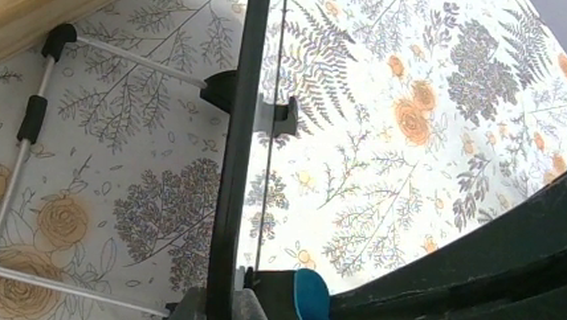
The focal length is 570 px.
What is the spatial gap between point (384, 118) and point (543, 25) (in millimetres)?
397

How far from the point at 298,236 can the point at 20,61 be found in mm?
206

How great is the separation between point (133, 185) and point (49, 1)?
0.353 ft

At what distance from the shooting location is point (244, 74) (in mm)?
139

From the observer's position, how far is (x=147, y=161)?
34.1cm

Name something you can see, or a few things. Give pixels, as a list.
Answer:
- wire stand (32, 120)

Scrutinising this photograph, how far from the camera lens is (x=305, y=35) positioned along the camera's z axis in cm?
48.0

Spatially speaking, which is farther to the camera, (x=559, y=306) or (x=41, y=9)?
(x=41, y=9)

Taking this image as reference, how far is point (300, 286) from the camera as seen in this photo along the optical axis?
18.5 centimetres

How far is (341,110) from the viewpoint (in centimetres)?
47.2

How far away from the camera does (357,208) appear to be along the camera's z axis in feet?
1.437

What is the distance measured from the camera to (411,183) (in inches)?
19.28

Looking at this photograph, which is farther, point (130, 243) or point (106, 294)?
point (130, 243)

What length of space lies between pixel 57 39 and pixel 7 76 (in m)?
0.037

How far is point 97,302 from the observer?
0.287 m

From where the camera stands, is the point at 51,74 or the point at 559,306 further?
the point at 51,74

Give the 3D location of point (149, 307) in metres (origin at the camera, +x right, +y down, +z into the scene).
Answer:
(-0.074, 0.081, 0.303)

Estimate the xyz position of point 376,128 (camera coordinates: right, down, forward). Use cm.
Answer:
(7.6, -2.5, 48.9)
